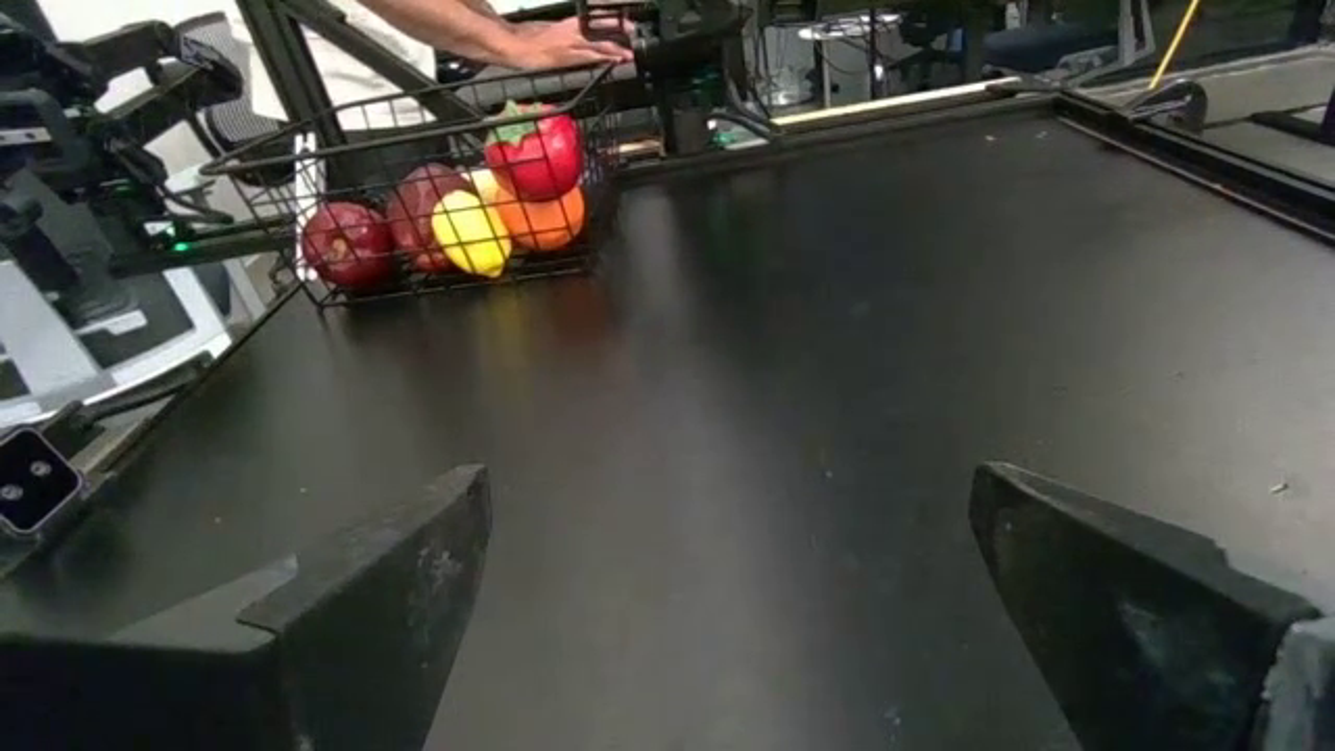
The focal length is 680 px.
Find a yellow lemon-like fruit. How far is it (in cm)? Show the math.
Pixel: (470, 232)
Edges: (440, 202), (503, 265)
Apparent size = √((503 − 440)² + (265 − 202)²) = 89 px
Actual size ≈ 6.5 cm
Distance from the camera = focal length × actual size ÷ apparent size = 680 × 6.5 ÷ 89 = 49.7 cm
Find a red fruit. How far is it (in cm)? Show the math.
Pixel: (345, 236)
Edges: (301, 245), (391, 245)
Apparent size = 391 − 301 = 90 px
Actual size ≈ 7.1 cm
Distance from the camera = focal length × actual size ÷ apparent size = 680 × 7.1 ÷ 90 = 53.6 cm
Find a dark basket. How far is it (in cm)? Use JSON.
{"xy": [405, 243], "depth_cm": 53.8}
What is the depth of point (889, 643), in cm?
22.9
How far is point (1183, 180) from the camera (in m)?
0.49
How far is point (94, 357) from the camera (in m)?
1.25
